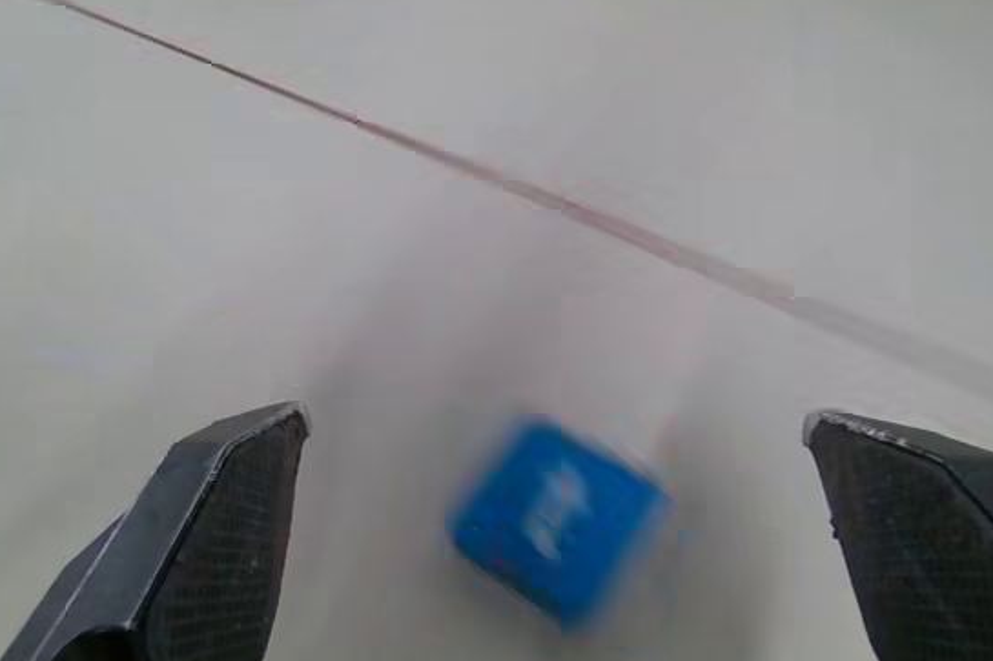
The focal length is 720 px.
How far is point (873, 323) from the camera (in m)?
0.163
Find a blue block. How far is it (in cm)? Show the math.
Pixel: (551, 521)
Opposite edges: (512, 587), (606, 452)
Apparent size = sqrt((606 - 512)^2 + (587 - 452)^2) = 165 px
Real size ≈ 2.9 cm
Depth = focal length * real size / apparent size = 720 * 2.9 / 165 = 12.7 cm
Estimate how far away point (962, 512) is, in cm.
6.8
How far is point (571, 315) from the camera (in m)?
0.166
